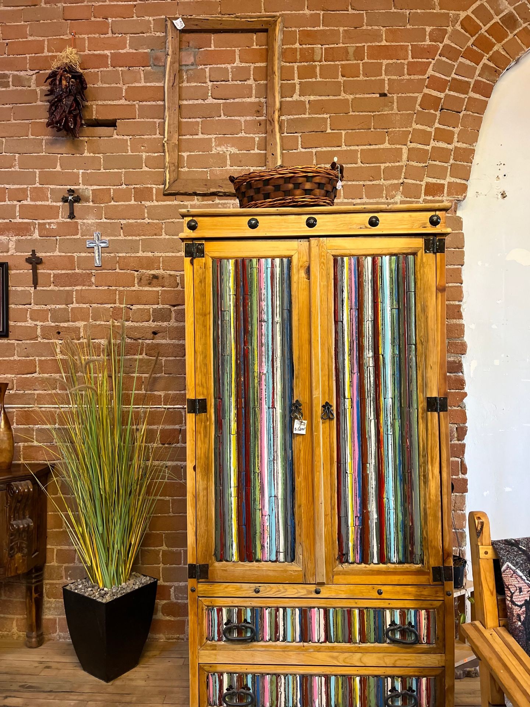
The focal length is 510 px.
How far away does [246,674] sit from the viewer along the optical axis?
1846 millimetres

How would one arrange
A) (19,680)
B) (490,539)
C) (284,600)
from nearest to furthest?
(490,539) → (284,600) → (19,680)

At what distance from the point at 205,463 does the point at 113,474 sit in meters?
0.71

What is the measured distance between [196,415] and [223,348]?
0.27m

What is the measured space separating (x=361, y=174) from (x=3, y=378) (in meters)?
2.17

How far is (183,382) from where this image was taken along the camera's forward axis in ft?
8.73

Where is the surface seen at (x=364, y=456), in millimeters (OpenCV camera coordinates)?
(364, 374, 1860)

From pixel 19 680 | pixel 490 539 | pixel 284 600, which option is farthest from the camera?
pixel 19 680

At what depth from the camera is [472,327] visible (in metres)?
2.67

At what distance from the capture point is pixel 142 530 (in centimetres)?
253

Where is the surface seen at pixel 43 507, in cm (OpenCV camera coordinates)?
(-114, 79, 262)

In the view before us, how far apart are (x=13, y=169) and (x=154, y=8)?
1.12m

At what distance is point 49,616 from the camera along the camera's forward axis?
2668mm

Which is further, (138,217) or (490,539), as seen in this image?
(138,217)

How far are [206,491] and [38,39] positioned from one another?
253 centimetres

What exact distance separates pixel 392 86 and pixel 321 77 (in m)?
0.37

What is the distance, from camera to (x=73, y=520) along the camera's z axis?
7.59 ft

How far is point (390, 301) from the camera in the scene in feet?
6.10

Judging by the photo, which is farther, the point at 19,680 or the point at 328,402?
the point at 19,680

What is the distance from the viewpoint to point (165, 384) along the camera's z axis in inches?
105

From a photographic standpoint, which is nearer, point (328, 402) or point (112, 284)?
point (328, 402)

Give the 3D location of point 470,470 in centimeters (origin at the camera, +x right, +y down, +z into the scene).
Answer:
(108, 61, 266)

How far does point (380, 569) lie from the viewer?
6.03 ft
